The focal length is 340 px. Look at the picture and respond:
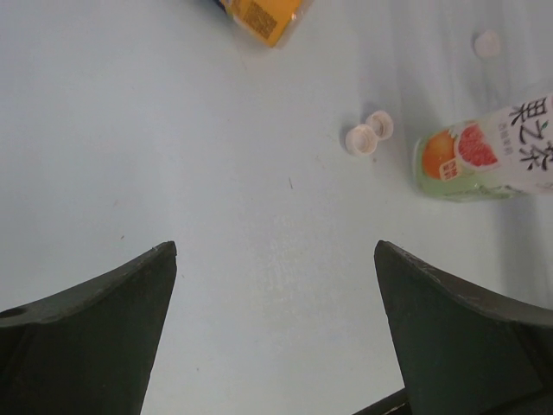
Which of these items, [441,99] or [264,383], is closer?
[264,383]

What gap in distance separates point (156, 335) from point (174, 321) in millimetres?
158

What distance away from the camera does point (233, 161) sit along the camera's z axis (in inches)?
11.88

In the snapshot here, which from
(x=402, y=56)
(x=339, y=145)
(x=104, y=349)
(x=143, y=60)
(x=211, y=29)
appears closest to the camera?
(x=104, y=349)

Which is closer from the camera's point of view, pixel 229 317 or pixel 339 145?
pixel 229 317

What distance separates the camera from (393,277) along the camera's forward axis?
12.5cm

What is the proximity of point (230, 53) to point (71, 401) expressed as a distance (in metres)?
0.29

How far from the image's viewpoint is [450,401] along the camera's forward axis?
0.09m

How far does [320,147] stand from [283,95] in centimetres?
6.2

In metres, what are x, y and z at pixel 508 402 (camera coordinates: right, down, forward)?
(0.046, 0.039, 0.067)

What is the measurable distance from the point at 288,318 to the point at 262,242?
0.249 feet

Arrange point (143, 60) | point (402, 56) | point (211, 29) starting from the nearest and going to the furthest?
point (143, 60) < point (211, 29) < point (402, 56)

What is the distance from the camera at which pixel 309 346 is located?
0.32 metres

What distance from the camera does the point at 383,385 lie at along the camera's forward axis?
355mm

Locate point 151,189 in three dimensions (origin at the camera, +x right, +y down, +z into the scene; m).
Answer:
(-0.104, -0.017, 0.273)

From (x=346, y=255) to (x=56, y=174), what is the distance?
26.2 cm

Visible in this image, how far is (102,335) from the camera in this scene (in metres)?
0.09

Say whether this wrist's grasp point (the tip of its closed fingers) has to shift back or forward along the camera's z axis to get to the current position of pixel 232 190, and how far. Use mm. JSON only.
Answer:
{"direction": "forward", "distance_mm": 151}

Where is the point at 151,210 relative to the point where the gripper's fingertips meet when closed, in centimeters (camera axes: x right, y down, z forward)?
(-10.1, -1.7, 12.2)

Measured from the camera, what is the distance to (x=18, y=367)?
61 millimetres

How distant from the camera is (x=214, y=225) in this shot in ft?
0.96

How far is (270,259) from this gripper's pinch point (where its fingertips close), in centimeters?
16.4

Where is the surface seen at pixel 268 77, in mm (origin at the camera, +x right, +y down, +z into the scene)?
(-11, -126, 320)

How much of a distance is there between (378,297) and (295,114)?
20.9 centimetres

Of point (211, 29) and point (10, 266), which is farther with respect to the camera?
point (211, 29)

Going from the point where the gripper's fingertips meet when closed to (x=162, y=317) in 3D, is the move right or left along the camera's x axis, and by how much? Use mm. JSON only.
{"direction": "left", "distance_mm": 45}

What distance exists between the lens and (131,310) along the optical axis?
10.6 centimetres
